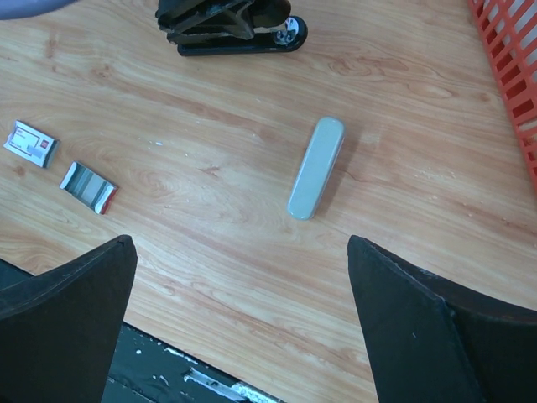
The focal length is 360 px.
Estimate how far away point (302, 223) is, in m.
0.39
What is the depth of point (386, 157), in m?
0.38
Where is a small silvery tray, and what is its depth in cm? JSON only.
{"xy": [89, 187], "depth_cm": 44.3}
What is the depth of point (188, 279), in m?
0.41
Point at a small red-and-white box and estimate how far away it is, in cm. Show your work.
Location: (30, 143)
Endpoints: (23, 157), (38, 130)
Span in the image = √((38 - 23)² + (157 - 130)²) = 31 px
Physical span ≈ 4.0 cm
Depth = focal length · physical span / span in the image = 360 · 4.0 / 31 = 46.5 cm
